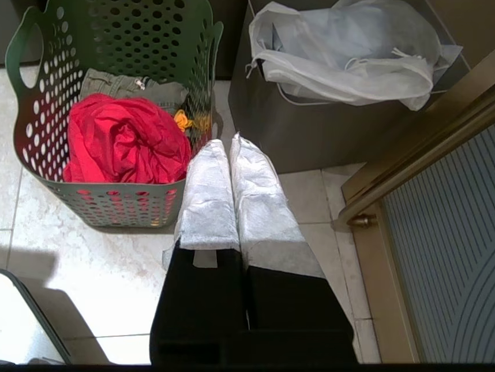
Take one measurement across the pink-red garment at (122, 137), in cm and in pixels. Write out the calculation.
Actual size ≈ 22.2 cm
Edges: (68, 137), (187, 139)
Apparent size = √((187 - 68)² + (139 - 137)²) = 119 px
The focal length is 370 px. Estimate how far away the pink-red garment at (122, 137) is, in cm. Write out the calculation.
Distance from the camera = focal length × actual size / apparent size = 370 × 22.2 / 119 = 69.0 cm
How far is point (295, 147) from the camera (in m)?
0.74
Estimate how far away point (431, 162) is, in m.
0.50
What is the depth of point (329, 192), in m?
0.86
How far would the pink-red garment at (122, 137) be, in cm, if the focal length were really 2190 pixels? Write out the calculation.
Distance from the camera = focal length × actual size / apparent size = 2190 × 22.2 / 119 = 408.6 cm
